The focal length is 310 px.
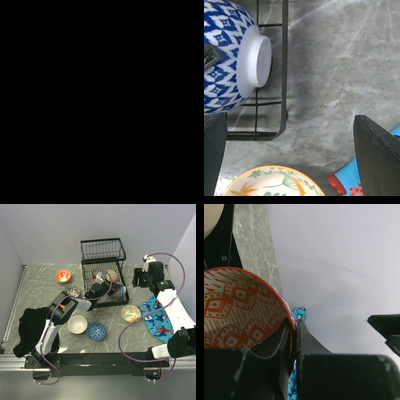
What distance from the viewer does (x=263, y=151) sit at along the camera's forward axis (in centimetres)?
37.4

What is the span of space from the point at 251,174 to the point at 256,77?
4.41 inches

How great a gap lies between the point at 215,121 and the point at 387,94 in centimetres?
26.8

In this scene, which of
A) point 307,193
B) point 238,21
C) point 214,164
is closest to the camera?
point 214,164

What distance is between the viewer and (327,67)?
36.9 centimetres

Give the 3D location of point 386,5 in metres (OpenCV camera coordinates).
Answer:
(0.101, -0.111, 0.363)

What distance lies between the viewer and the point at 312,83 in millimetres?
370

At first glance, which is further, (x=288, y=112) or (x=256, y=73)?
(x=288, y=112)

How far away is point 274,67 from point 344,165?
0.144 m

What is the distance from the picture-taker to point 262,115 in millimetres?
373

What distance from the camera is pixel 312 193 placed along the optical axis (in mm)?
345

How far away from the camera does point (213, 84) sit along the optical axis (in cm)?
25.1

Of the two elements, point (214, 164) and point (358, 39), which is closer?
point (214, 164)

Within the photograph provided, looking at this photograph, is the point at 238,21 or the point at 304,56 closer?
the point at 238,21

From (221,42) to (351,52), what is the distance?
0.172 metres

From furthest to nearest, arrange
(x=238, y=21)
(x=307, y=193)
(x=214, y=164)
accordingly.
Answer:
(x=307, y=193) → (x=238, y=21) → (x=214, y=164)

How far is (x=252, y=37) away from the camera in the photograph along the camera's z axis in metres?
0.268

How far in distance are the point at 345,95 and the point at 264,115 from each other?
100 millimetres

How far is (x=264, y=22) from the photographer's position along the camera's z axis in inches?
14.71

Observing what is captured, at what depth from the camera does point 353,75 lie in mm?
366

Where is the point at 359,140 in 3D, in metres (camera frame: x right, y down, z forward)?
(0.025, 0.018, 0.135)

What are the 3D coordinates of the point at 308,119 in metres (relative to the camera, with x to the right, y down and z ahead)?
(0.007, 0.025, 0.370)

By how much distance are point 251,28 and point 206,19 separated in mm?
41
